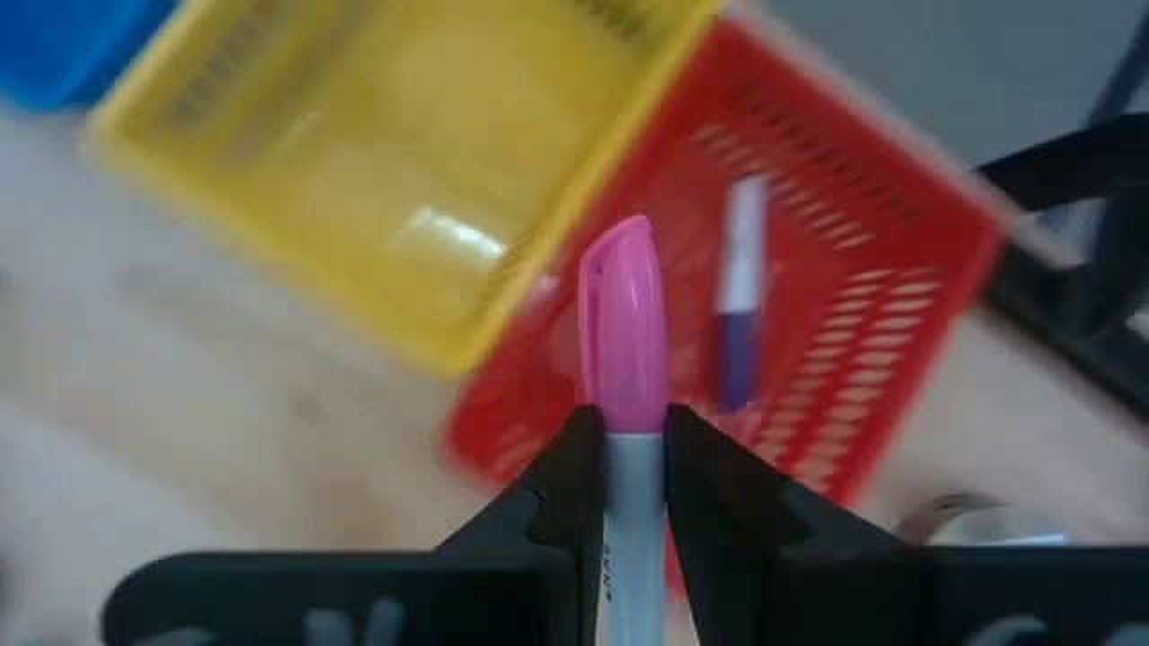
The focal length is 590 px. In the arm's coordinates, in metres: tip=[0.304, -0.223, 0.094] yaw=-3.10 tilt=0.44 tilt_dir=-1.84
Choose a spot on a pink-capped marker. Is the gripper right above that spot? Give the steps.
Pink-capped marker: pixel (623, 332)
Going straight down, the gripper lands at: (633, 424)
Error right in the image ≈ -0.003 m
Error up in the image ≈ 0.016 m
Image right, in the arm's axes = (cos(yaw), sin(yaw)) = (cos(-3.10), sin(-3.10)) = (-0.999, -0.042)
Image up, in the arm's axes = (-sin(yaw), cos(yaw)) = (0.042, -0.999)
Move = error right × image right + error up × image up = -0.003 × (-0.999, -0.042) + 0.016 × (0.042, -0.999) = (0.004, -0.016) m
Goal = tip + move = (0.304, -0.223) + (0.004, -0.016) = (0.308, -0.239) m
Length of the move = √(0.004² + (-0.016)²) = 0.016 m
Lined up (within 0.02 m)? 0.016 < 0.02, so yes
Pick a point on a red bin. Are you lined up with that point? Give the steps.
Red bin: pixel (844, 305)
Going straight down, the gripper lands at: (633, 424)
Error right in the image ≈ 0.107 m
Error up in the image ≈ 0.033 m
Image right, in the arm's axes = (cos(yaw), sin(yaw)) = (cos(-3.10), sin(-3.10)) = (-0.999, -0.042)
Image up, in the arm's axes = (-sin(yaw), cos(yaw)) = (0.042, -0.999)
Move = error right × image right + error up × image up = 0.107 × (-0.999, -0.042) + 0.033 × (0.042, -0.999) = (-0.106, -0.037) m
Goal = tip + move = (0.304, -0.223) + (-0.106, -0.037) = (0.198, -0.260) m
Length of the move = √((-0.106)² + (-0.037)²) = 0.112 m
Lined up (within 0.02 m)? 0.112 ≥ 0.02, so no
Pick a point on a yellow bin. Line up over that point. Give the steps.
Yellow bin: pixel (404, 164)
Going straight down, the gripper lands at: (633, 424)
Error right in the image ≈ -0.058 m
Error up in the image ≈ 0.081 m
Image right, in the arm's axes = (cos(yaw), sin(yaw)) = (cos(-3.10), sin(-3.10)) = (-0.999, -0.042)
Image up, in the arm's axes = (-sin(yaw), cos(yaw)) = (0.042, -0.999)
Move = error right × image right + error up × image up = -0.058 × (-0.999, -0.042) + 0.081 × (0.042, -0.999) = (0.061, -0.078) m
Goal = tip + move = (0.304, -0.223) + (0.061, -0.078) = (0.365, -0.301) m
Length of the move = √(0.061² + (-0.078)²) = 0.099 m
Lined up to begin with (within 0.02 m)? 0.099 ≥ 0.02, so no
